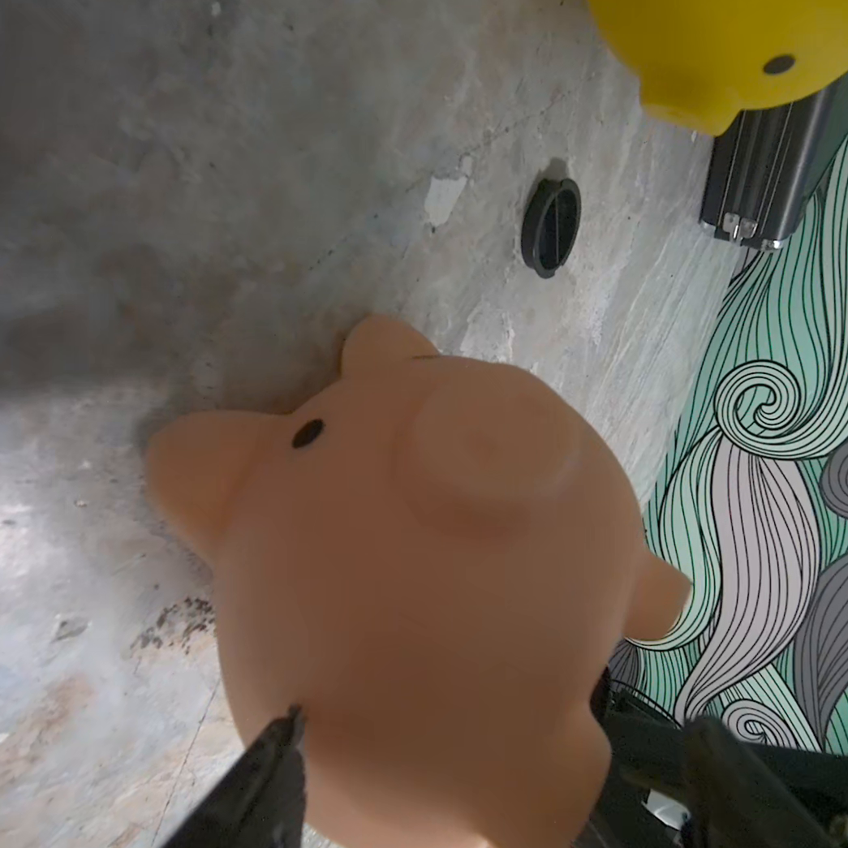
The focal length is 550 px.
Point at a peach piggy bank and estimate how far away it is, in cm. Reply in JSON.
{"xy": [415, 533], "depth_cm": 10.2}
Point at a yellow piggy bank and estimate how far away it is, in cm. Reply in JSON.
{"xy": [740, 16], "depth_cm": 13.9}
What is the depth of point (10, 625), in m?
0.112
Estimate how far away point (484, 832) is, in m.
0.099
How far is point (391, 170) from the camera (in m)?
0.151
